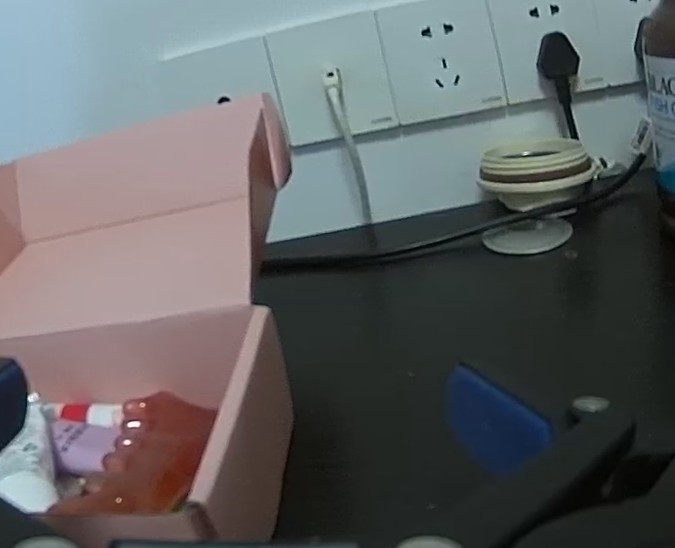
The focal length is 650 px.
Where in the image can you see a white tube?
(24, 460)

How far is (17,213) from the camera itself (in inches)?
14.89

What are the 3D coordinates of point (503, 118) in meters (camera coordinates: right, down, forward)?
(0.131, -0.116, 0.479)

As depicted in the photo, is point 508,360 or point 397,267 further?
point 397,267

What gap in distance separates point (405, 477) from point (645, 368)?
0.374ft

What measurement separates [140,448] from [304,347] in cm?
13.6

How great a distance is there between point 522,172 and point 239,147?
19.3 centimetres

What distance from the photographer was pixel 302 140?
491mm

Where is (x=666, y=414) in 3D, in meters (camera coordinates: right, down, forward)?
(0.129, 0.056, 0.225)

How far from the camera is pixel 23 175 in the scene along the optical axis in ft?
1.24

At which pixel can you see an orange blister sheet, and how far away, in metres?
[160,456], 0.217 metres

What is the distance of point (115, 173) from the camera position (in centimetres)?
37.0

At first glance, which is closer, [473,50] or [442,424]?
[442,424]

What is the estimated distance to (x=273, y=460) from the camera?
22.7 cm

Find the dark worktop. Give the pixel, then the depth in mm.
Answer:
[493,316], 328 mm

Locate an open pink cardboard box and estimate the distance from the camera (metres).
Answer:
[90,316], 0.280 metres

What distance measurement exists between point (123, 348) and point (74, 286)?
6.0cm

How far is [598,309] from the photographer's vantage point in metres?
0.31

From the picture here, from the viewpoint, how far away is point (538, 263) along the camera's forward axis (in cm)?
37.3

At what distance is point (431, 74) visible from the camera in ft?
1.53

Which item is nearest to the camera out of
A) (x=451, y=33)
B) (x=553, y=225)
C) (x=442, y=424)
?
(x=442, y=424)
